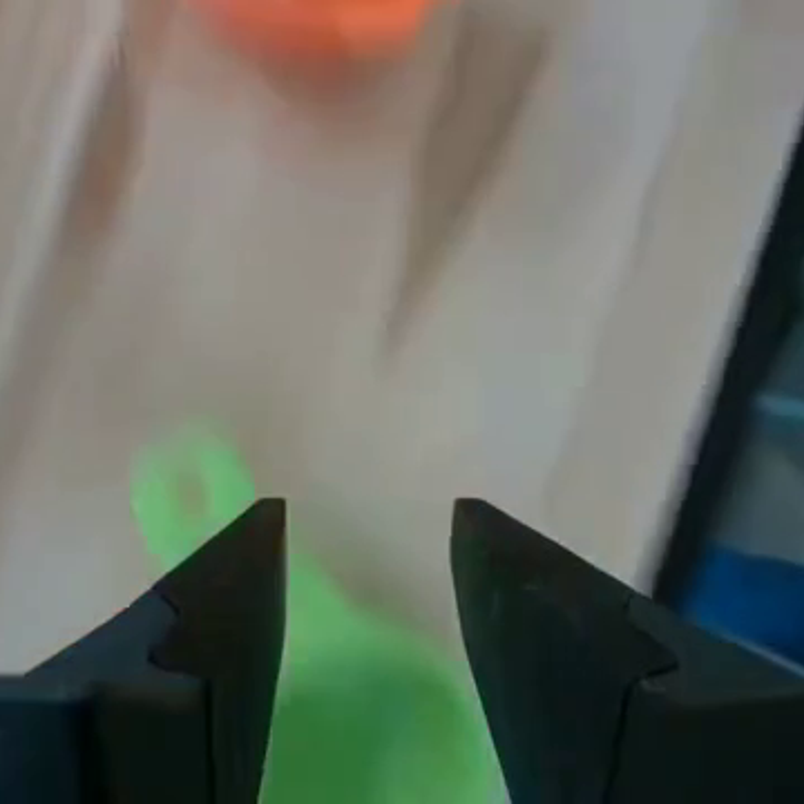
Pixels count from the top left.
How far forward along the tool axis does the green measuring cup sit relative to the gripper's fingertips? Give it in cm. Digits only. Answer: 9.5
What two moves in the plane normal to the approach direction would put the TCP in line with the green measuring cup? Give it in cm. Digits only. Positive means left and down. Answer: -1.2, 13.4
